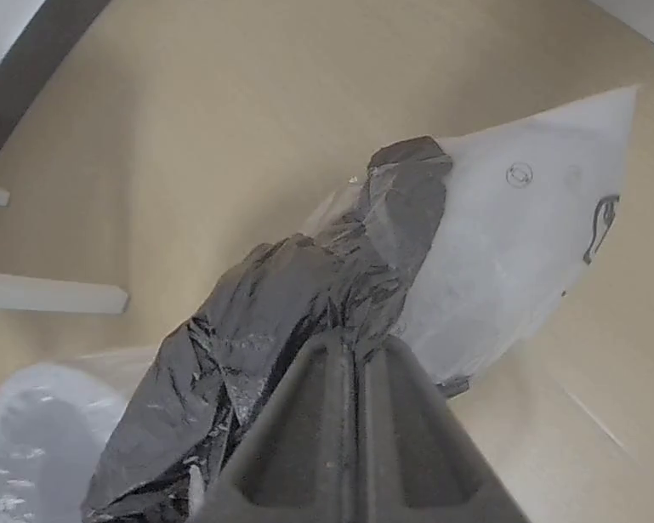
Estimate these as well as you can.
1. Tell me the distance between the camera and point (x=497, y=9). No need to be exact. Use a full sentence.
The picture puts point (x=497, y=9) at a depth of 34 centimeters.
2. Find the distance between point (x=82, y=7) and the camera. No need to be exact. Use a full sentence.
From the viewpoint of this photo, point (x=82, y=7) is 59 centimeters away.
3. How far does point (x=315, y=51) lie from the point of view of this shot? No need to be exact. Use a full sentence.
By my estimate, point (x=315, y=51) is 43 centimeters from the camera.
